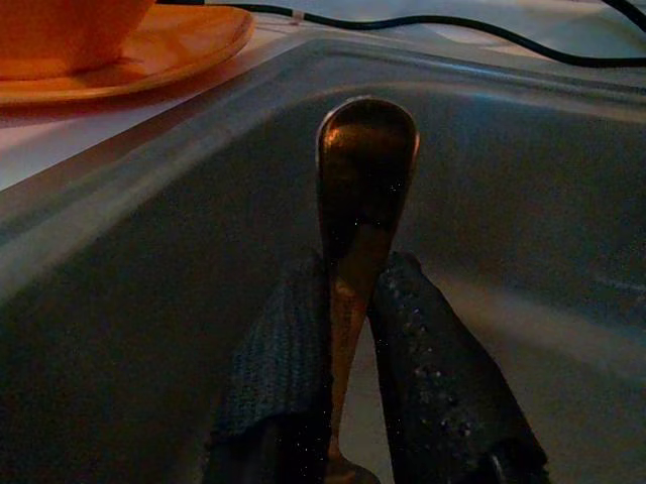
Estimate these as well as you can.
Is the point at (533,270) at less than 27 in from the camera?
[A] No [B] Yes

[B] Yes

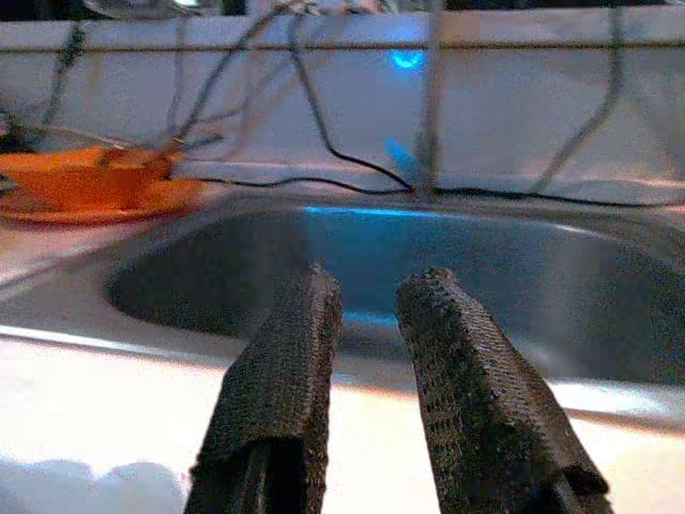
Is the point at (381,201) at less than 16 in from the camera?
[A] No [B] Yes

[A] No

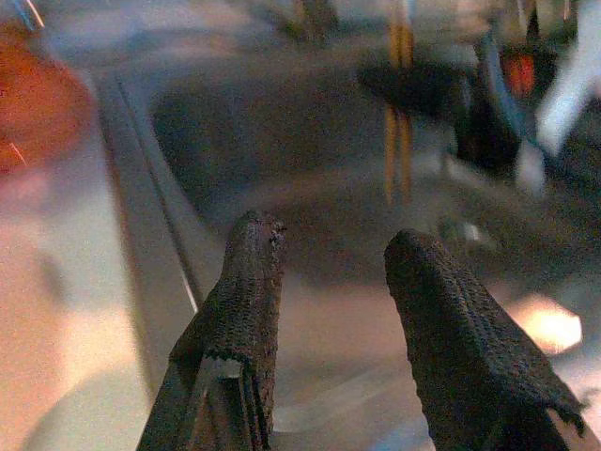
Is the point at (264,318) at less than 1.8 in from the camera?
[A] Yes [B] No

[B] No

